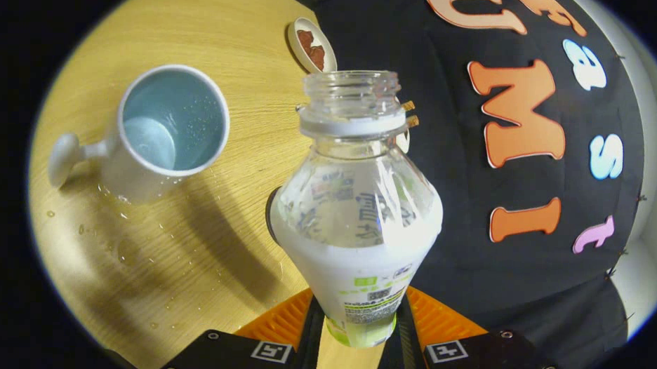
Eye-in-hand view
the spot at pixel [406, 92] depth value	60.7 cm
camera proximity the spot at pixel [521, 280] vs the wooden table seen at [201, 247]	The wooden table seen at [201, 247]
the spot at pixel [253, 133] depth (from camera)	31.8 cm
the bottle seen at [356, 212] depth value	6.6 cm
est. distance the wooden table seen at [201, 247] to the bottle seen at [356, 212]	20.9 cm
the small round coaster seen at [312, 43] → the spot at pixel [435, 160] length	51.4 cm
depth to the small round coaster seen at [312, 43]	47.7 cm
distance camera to the spot at pixel [303, 297]	12.7 cm
